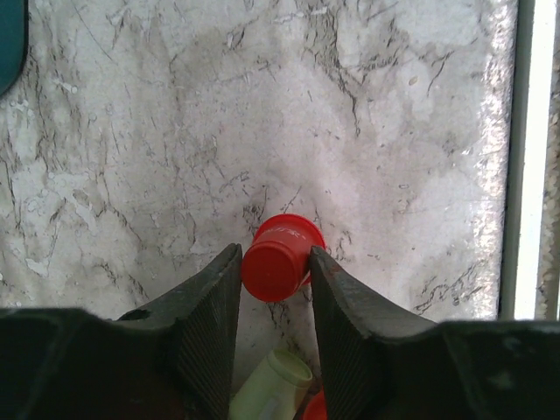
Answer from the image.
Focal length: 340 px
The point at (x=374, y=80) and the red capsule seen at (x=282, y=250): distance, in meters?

around 0.092 meters

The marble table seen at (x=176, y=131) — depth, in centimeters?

around 18.7 centimeters

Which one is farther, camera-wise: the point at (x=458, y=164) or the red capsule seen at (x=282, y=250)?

the point at (x=458, y=164)

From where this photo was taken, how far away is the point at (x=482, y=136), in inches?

around 6.0 inches

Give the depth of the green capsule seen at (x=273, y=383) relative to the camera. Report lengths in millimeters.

around 154 millimeters

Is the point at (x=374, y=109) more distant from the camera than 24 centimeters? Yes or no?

no

